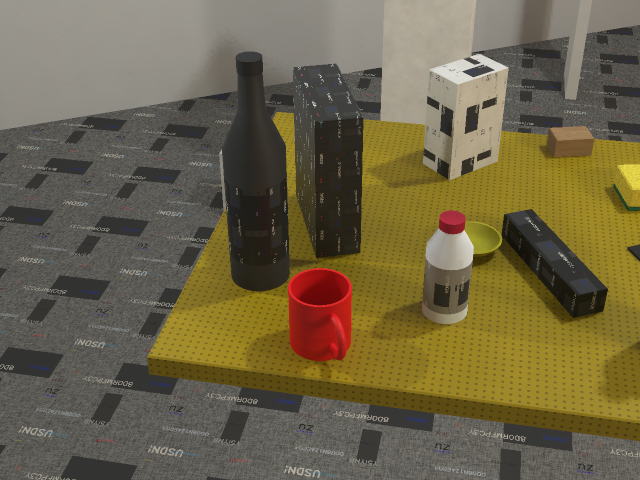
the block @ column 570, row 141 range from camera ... 1.44 m
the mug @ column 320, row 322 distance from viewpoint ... 1.04 m
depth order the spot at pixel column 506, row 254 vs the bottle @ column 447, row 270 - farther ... The spot at pixel column 506, row 254
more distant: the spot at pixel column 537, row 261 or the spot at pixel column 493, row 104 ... The spot at pixel column 493, row 104
